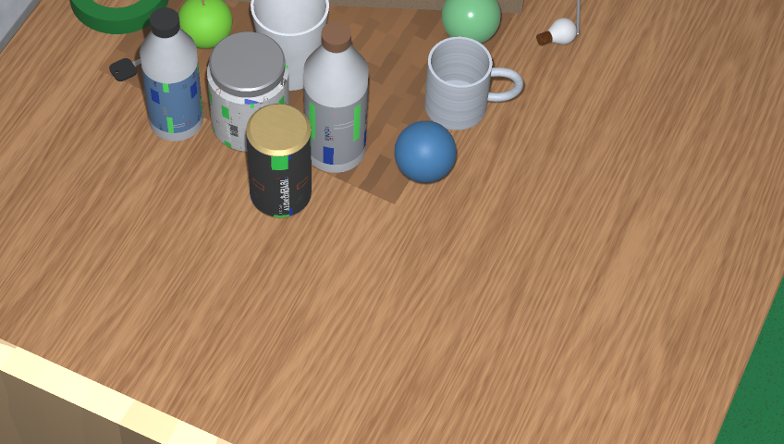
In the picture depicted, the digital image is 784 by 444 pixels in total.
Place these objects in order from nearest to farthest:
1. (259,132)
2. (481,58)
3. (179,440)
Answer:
(179,440) < (259,132) < (481,58)

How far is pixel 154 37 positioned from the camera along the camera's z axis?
182.2cm

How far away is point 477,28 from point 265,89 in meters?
0.272

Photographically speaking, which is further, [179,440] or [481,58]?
[481,58]

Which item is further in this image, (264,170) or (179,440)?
(264,170)

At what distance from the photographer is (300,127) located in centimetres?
180.5

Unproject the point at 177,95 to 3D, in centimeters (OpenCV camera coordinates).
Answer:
(-22.7, -13.3, 187.2)

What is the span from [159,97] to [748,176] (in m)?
0.643

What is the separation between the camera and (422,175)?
6.169 ft

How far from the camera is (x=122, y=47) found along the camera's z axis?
2.007 m

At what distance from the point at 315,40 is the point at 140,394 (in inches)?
16.83

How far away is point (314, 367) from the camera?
1793mm

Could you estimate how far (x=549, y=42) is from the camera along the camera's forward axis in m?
2.014

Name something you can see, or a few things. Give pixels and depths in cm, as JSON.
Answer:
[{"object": "ball", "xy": [471, 18], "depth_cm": 197.3}, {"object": "mug", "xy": [463, 82], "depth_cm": 199.0}]

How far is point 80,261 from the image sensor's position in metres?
1.852

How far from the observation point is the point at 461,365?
1.800 meters

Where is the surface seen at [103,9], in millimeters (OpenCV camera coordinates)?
(-326, -239, 2005)

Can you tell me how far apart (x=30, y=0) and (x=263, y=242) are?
0.828 metres
